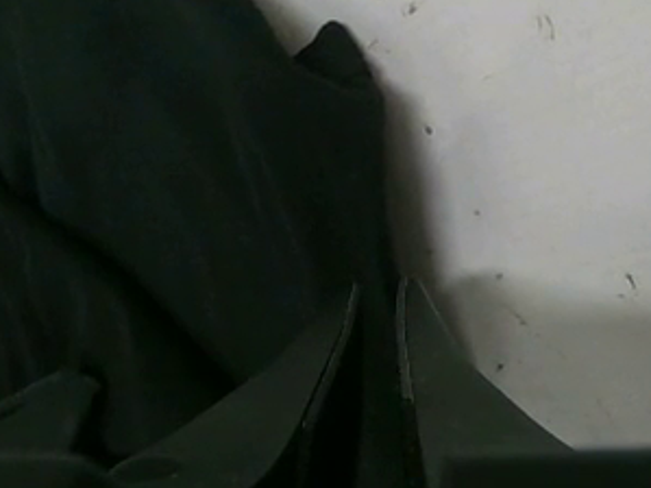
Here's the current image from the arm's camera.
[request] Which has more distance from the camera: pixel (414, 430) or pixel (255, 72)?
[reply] Pixel (255, 72).
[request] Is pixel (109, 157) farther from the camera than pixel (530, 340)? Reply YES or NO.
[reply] YES.
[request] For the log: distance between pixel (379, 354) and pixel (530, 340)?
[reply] ~3.4 centimetres.
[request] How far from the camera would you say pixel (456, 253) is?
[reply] ~16.4 centimetres.
